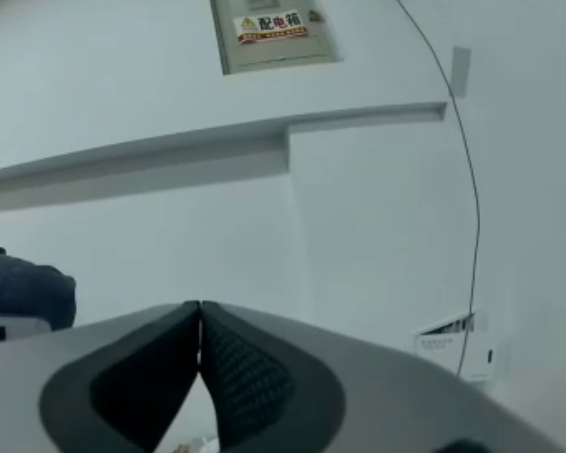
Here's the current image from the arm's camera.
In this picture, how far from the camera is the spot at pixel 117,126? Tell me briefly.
Depth: 67.2 cm.
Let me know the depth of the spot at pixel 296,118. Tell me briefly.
Roughly 80.9 cm from the viewpoint.
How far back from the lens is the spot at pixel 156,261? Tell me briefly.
About 84.1 cm from the camera.
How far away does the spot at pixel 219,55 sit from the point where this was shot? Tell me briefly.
It's 75.5 cm away.
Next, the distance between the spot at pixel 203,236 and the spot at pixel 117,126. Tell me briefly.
50.3 cm or so.
